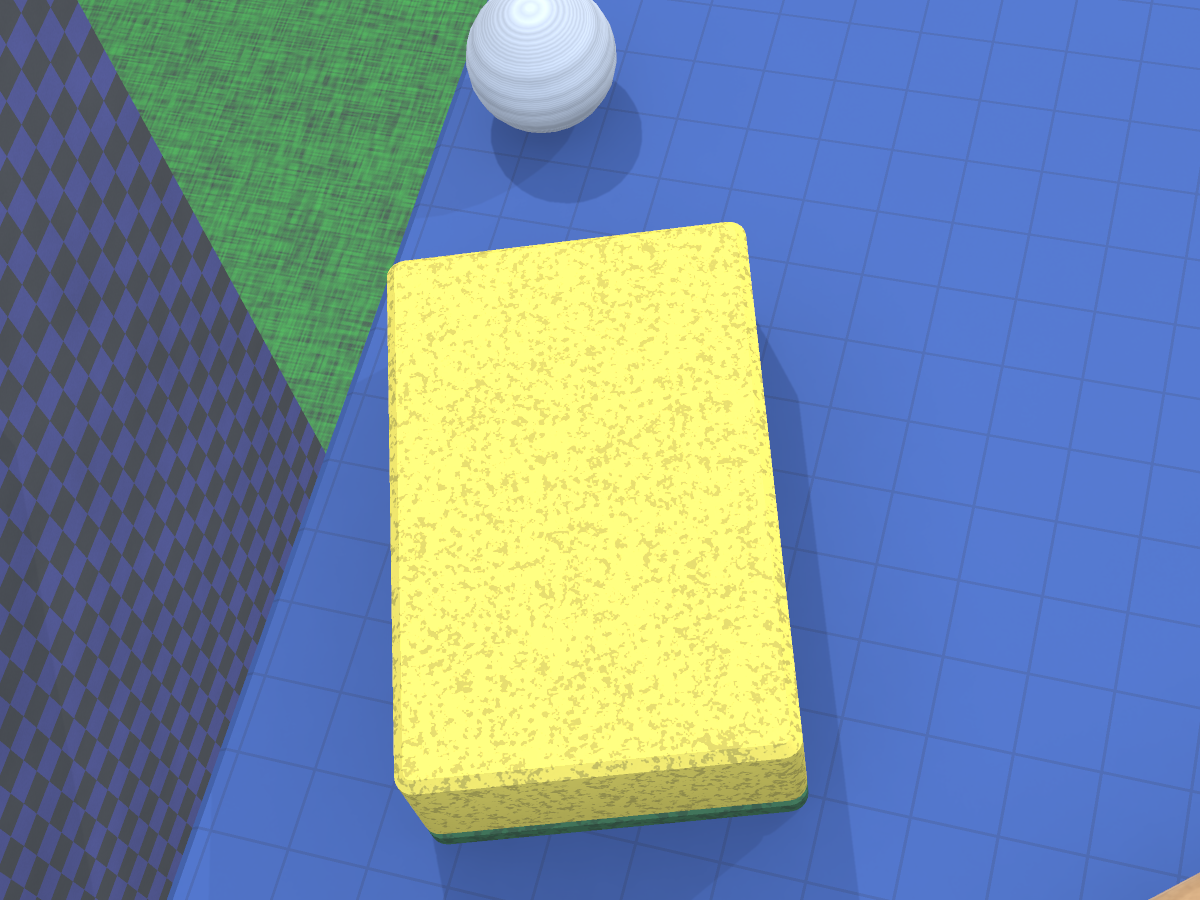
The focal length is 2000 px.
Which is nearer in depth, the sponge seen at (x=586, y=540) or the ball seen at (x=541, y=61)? the sponge
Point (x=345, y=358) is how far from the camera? 115.6 cm
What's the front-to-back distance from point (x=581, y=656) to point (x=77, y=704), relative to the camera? 46.8 cm
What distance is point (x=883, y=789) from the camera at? 37.6 cm
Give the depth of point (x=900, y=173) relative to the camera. 43.7 cm
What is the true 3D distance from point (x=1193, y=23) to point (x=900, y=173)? 7.5 cm
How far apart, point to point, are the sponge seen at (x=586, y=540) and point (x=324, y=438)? 78.1 cm
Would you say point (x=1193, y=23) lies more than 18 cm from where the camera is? yes
